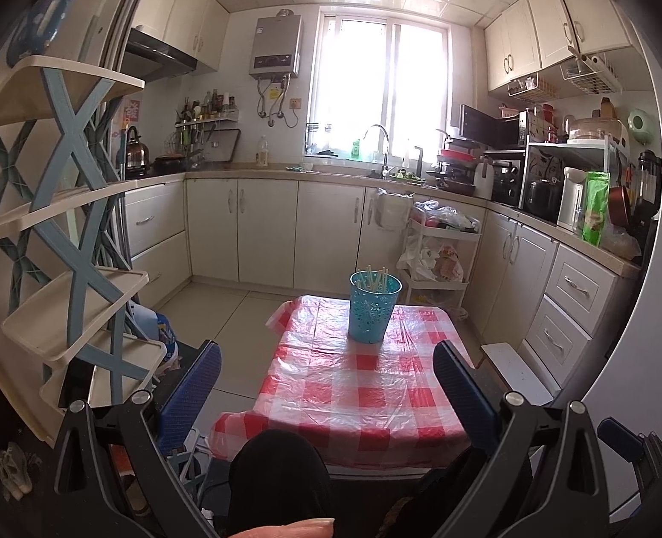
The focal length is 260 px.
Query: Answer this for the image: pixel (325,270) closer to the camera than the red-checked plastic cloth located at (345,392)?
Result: No
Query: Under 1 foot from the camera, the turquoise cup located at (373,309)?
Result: No
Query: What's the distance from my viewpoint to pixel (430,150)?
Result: Somewhere near 5.9 feet.
